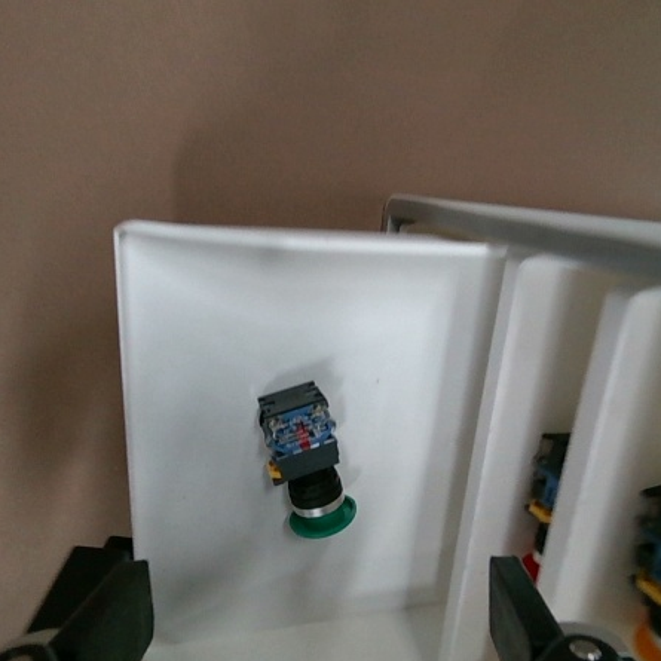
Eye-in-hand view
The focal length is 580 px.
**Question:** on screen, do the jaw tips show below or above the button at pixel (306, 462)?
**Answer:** Below.

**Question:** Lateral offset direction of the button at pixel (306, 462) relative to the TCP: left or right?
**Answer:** Left.

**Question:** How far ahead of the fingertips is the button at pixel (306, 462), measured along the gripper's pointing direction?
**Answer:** Approx. 14.4 cm.

